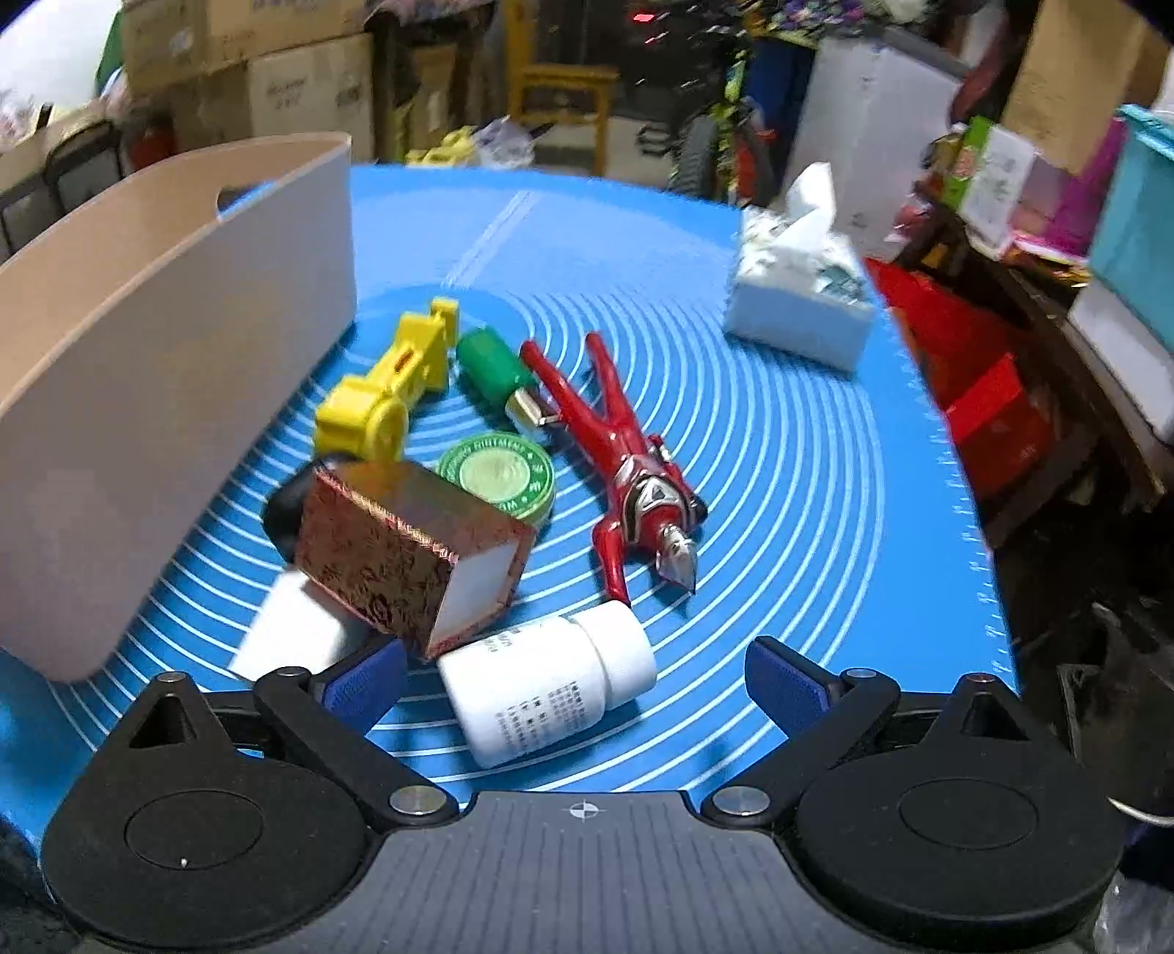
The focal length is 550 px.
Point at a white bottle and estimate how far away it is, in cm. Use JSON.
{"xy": [551, 683], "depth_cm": 14.3}
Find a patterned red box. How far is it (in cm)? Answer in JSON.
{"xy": [412, 551], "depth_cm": 14.0}
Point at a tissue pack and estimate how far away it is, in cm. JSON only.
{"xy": [800, 294], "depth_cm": 28.6}
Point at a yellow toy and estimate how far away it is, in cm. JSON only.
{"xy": [389, 390], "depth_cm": 20.8}
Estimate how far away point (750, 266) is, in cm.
29.0
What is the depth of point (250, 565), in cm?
19.1
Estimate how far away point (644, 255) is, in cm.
38.5
